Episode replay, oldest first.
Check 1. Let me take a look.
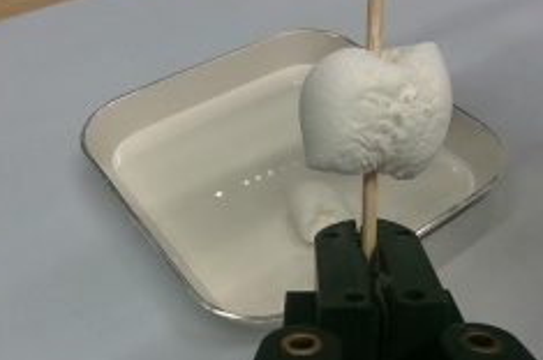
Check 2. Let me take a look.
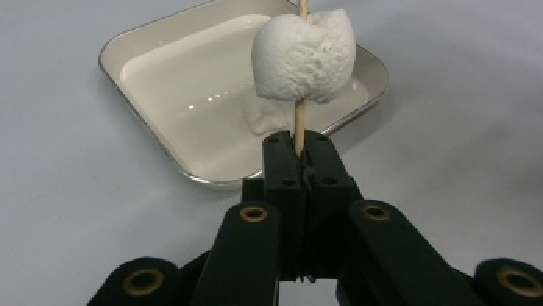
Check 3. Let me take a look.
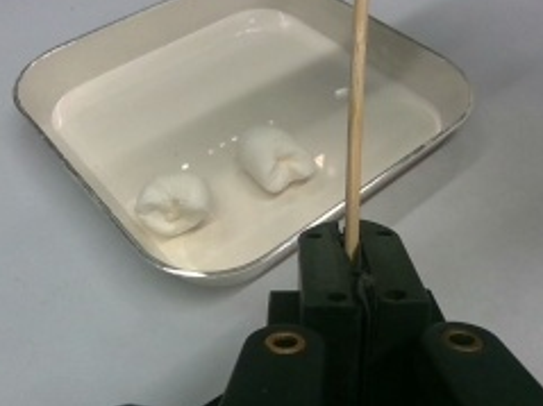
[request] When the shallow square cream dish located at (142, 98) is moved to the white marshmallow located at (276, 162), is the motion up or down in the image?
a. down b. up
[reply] a
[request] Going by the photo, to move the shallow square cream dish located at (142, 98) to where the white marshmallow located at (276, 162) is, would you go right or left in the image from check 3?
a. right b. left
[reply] a
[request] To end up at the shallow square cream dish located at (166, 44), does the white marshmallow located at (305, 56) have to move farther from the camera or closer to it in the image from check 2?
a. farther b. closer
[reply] a
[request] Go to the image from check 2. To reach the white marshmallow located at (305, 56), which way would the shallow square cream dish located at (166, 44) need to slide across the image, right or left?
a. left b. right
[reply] b
